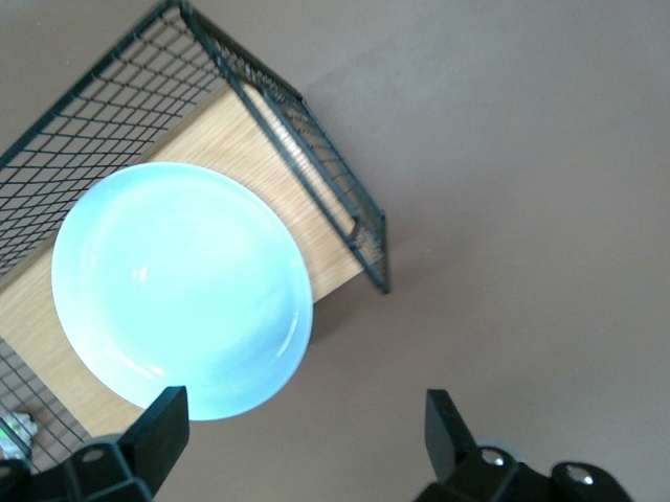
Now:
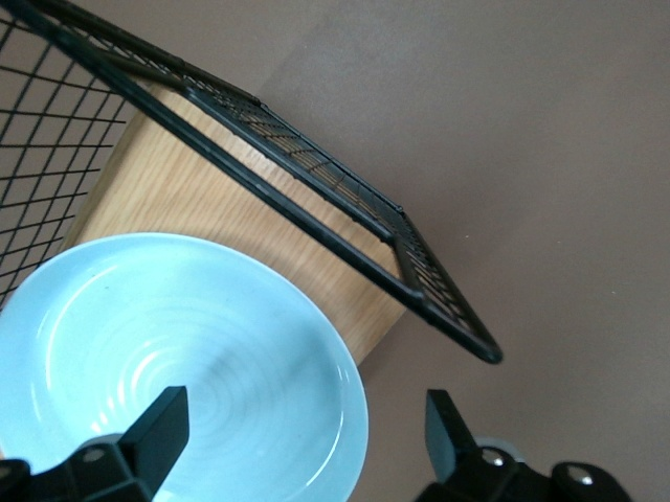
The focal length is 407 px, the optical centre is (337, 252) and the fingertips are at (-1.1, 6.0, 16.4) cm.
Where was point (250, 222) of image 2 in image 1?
[272, 183]
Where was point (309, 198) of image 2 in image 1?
[316, 178]
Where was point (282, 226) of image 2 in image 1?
[292, 192]
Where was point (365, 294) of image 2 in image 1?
[333, 255]
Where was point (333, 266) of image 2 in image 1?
[317, 229]
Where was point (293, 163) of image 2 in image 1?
[312, 153]
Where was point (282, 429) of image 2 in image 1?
[247, 332]
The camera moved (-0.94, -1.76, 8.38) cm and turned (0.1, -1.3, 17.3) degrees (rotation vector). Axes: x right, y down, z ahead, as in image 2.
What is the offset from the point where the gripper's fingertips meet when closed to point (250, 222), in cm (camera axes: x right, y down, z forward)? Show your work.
Same point in image 1: (272, 183)
Lens distortion: small
With the camera's turn undone = (272, 183) rotated by (-0.1, 1.3, -17.3) degrees = (264, 205)
Shift in y = 205 - 222 = -17 px
Pixels from centre = 205 - 252 = -47 px
Depth = (focal length · move down - pixels from centre · move ahead) / shift = (407 · (-1.76) - (-47) · 8.38) / (-17) = (-716.32 - (-393.86)) / (-17) = -322.46 / (-17) = 19.0 cm
Right of the camera = (x - centre x) · depth / focal length = (250 - 337) · 19.0 / 407 = -4.1 cm
Down from the camera = (y - centre y) · depth / focal length = (222 - 252) · 19.0 / 407 = -1.4 cm
From the fingertips = (right, down, depth) - fingertips = (-4.1, -1.4, 19.0) - (-1.1, 6.0, 16.4) = (-3.0, -7.4, 2.6) cm
Between the fingers? no
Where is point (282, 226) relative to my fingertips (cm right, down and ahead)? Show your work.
Same point in image 1: (292, 192)
Lens distortion: small
With the camera's turn undone = (292, 192) rotated by (-0.1, 1.3, -17.3) degrees = (286, 208)
Shift in y = 208 - 226 = -18 px
Pixels from centre = 208 - 252 = -44 px
Depth = (focal length · move down - pixels from centre · move ahead) / shift = (407 · (-1.76) - (-44) · 8.38) / (-18) = (-716.32 - (-368.72)) / (-18) = -347.6 / (-18) = 19.3 cm
Right of the camera = (x - centre x) · depth / focal length = (282 - 337) · 19.3 / 407 = -2.6 cm
Down from the camera = (y - centre y) · depth / focal length = (226 - 252) · 19.3 / 407 = -1.2 cm
From the fingertips = (right, down, depth) - fingertips = (-2.6, -1.2, 19.3) - (-1.1, 6.0, 16.4) = (-1.5, -7.2, 2.9) cm
Between the fingers? no
